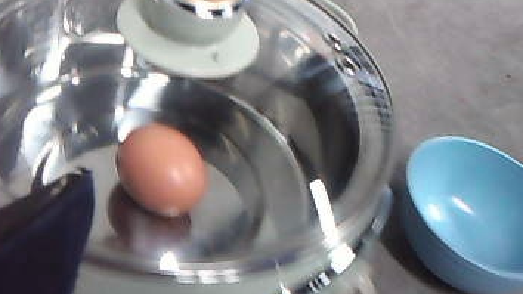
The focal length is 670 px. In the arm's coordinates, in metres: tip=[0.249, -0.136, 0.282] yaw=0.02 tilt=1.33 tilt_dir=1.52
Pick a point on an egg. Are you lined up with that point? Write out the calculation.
Egg: at (160, 166)
Spot straight below the gripper: below the picture
Offset right in the picture ≈ -0.038 m
Offset up in the picture ≈ 0.170 m
Picture right, in the arm's axes = (cos(yaw), sin(yaw)) = (cos(0.02), sin(0.02)) = (1.000, 0.020)
Picture up, in the arm's axes = (-sin(yaw), cos(yaw)) = (-0.020, 1.000)
Move = offset right × picture right + offset up × picture up = -0.038 × (1.000, 0.020) + 0.170 × (-0.020, 1.000) = (-0.041, 0.169) m
New position = tip + move = (0.249, -0.136) + (-0.041, 0.169) = (0.208, 0.033) m
Distance to move = √((-0.041)² + 0.169²) = 0.174 m
Lined up (within 0.02 m)? 0.174 ≥ 0.02, so no
